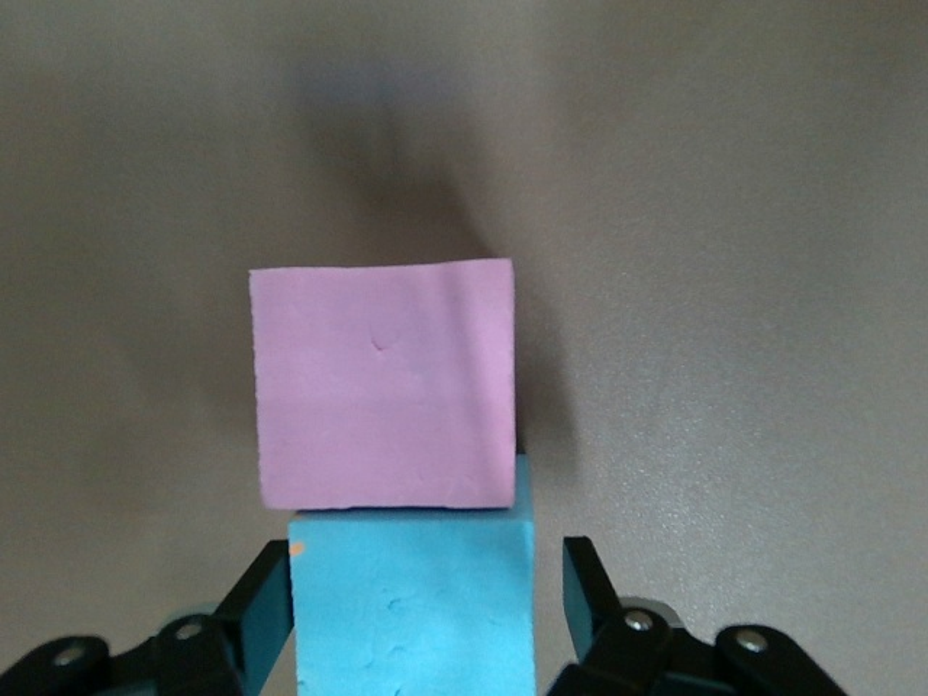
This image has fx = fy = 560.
1. What lateral offset separates the light blue block at <415, 611> from the gripper's fingertips? Give it in metres.
0.002 metres to the left.
